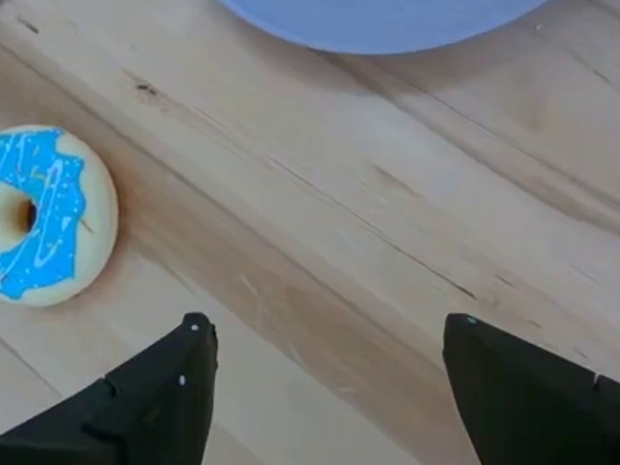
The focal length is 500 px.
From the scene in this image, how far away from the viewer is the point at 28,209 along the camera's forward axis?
0.226 m

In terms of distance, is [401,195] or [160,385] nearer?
[160,385]

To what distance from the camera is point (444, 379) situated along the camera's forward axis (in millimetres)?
199

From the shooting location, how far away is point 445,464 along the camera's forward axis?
0.646 feet

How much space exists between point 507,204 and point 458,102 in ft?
0.149

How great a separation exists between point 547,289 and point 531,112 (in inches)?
2.69

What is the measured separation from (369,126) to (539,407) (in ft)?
0.505

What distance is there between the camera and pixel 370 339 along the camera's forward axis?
20.6cm

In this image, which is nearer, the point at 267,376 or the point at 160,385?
the point at 160,385

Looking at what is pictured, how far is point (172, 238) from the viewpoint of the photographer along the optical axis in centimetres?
22.6

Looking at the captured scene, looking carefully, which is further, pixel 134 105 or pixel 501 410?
pixel 134 105

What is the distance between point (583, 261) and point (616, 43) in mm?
82

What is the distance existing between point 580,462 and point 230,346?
0.169m

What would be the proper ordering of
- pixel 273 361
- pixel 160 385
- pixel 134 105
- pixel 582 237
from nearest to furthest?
pixel 160 385 → pixel 582 237 → pixel 273 361 → pixel 134 105

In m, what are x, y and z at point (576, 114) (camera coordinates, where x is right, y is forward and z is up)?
(0.101, 0.195, 0.045)

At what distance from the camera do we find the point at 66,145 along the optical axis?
211 mm

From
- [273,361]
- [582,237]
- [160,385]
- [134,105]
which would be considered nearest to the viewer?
[160,385]

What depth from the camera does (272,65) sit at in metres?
0.220

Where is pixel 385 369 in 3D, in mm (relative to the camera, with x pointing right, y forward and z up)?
(31, 204, -56)

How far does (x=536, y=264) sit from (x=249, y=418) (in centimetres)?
13.4

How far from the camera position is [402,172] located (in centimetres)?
20.7

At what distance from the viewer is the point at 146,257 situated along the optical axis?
8.97 inches

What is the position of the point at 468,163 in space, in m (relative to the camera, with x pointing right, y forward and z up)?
(0.063, 0.202, 0.027)
